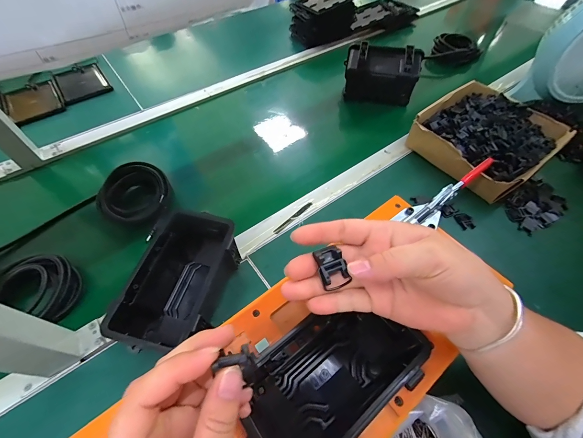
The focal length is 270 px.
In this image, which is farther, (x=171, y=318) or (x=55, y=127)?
(x=55, y=127)

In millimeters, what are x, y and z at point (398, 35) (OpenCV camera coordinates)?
(331, -571, 837)

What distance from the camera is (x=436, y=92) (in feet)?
2.70

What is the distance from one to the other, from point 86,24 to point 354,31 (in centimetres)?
84.6

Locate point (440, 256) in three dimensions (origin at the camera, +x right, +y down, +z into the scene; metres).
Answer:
(0.100, 0.025, 0.180)

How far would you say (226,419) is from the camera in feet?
0.47

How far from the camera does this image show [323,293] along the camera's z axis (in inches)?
7.96

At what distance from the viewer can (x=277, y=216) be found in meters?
0.48

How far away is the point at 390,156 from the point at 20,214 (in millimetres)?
757

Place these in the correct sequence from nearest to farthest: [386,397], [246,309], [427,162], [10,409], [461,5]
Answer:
1. [386,397]
2. [246,309]
3. [10,409]
4. [427,162]
5. [461,5]

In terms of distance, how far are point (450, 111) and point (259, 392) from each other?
0.59 metres

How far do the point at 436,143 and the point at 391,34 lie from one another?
553 millimetres

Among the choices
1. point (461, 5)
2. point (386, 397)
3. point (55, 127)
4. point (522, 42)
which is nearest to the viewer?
point (386, 397)

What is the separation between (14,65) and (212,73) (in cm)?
76.5

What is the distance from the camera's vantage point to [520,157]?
44.9cm

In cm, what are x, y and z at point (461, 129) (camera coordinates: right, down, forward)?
(31.1, -16.3, 49.2)

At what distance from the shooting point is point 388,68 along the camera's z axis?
58.7 cm

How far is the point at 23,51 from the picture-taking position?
16.7 cm

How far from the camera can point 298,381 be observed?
12.18 inches

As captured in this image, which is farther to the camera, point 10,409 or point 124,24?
point 10,409

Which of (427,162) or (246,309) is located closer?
(246,309)

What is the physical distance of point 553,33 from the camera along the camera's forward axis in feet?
1.72

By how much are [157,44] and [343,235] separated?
1023 millimetres
